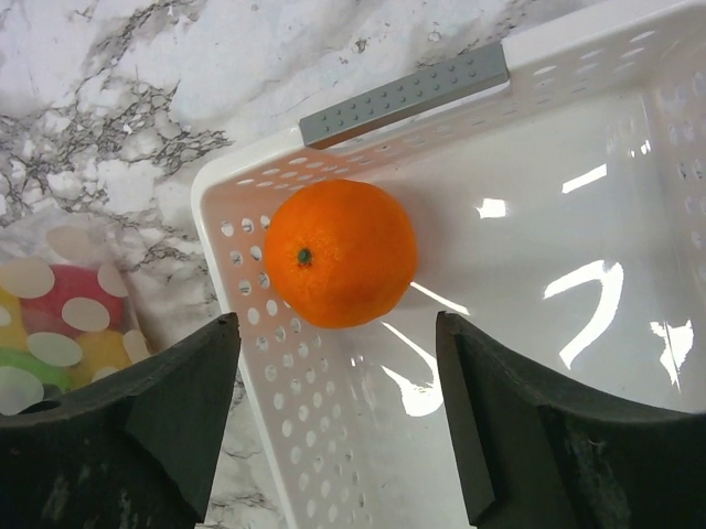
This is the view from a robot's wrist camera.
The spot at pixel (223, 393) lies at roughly 12.9 centimetres from the camera.
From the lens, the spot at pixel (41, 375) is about 23.0 centimetres away.
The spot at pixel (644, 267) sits 20.6 centimetres from the camera.
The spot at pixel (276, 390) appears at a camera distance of 21.2 centimetres.
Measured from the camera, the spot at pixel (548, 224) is 21.9 centimetres away.
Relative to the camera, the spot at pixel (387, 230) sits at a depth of 18.6 centimetres.
